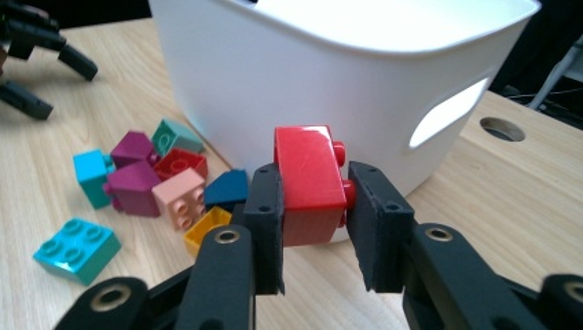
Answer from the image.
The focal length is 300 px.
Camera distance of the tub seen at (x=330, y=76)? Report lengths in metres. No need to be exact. It's 0.13 m away.
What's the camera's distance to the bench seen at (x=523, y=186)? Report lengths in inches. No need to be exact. It's about 11 in away.
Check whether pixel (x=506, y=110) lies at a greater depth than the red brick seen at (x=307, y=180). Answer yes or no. Yes
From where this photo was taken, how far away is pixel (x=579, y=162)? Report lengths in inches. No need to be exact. It's about 12 in away.
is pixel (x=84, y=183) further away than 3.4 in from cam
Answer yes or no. Yes
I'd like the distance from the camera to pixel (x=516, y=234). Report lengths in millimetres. Maybe 239 mm.
